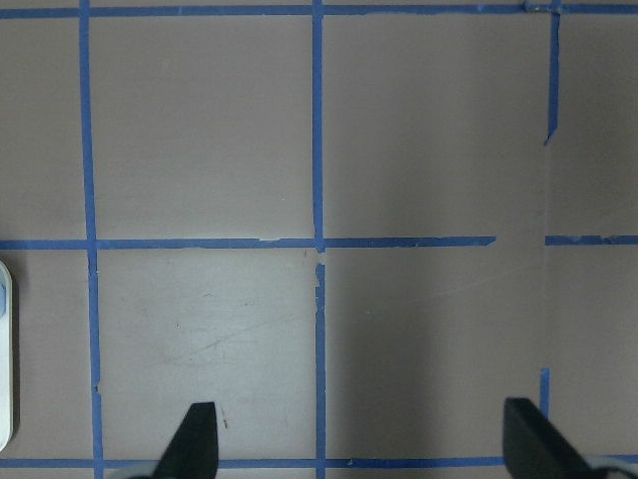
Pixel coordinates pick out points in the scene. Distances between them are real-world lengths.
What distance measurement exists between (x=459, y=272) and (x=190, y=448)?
1.368ft

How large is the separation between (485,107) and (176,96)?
32.0 cm

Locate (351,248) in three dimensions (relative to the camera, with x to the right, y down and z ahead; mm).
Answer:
(34, 9, 494)

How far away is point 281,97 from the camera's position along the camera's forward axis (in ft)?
1.593

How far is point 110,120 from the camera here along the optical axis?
488mm

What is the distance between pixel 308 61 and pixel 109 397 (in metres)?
0.415

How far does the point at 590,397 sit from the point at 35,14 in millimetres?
709

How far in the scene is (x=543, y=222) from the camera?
0.491 meters

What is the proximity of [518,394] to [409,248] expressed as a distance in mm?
197

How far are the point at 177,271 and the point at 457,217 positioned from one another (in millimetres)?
300

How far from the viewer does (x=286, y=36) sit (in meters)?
0.482

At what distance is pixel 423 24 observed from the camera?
480 millimetres

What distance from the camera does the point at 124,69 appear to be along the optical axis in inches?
19.09

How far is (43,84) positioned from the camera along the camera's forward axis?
19.15 inches

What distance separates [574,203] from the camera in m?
0.489

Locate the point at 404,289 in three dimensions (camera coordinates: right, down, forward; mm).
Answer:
(91, 53, 496)

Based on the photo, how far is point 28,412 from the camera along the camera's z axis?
50.6 centimetres

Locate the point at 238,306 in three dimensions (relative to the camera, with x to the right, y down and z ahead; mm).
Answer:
(-86, 71, 498)
